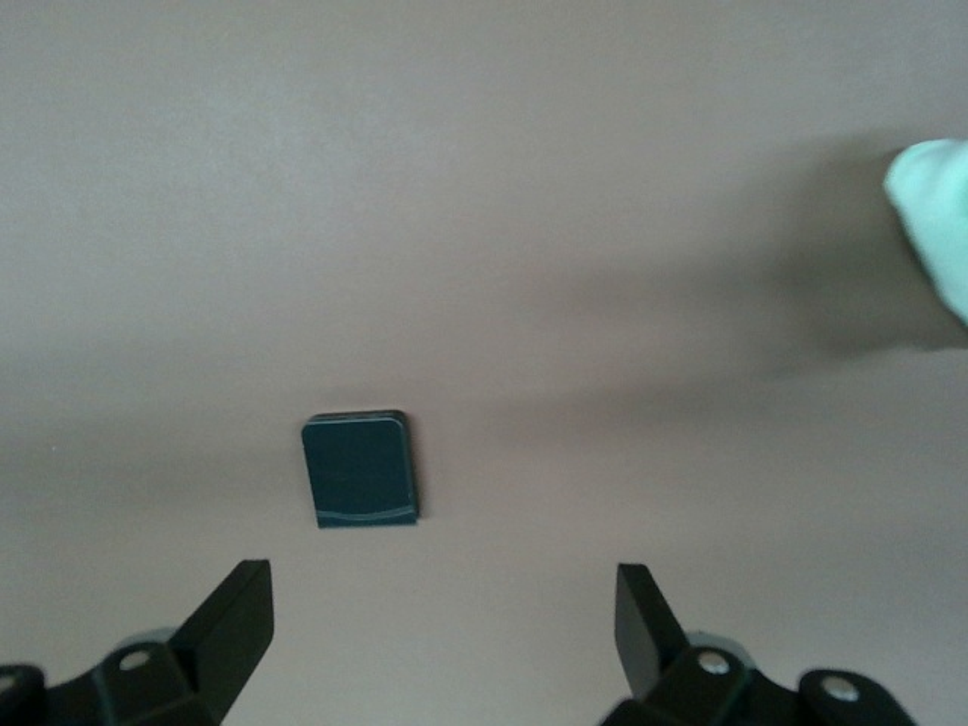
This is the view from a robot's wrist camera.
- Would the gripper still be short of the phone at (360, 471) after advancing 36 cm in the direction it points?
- nope
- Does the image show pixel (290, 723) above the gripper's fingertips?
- Nope.
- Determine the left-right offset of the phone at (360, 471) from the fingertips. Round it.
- About 3 in left.
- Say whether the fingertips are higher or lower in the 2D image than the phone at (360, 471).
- The fingertips are lower in the 2D image.
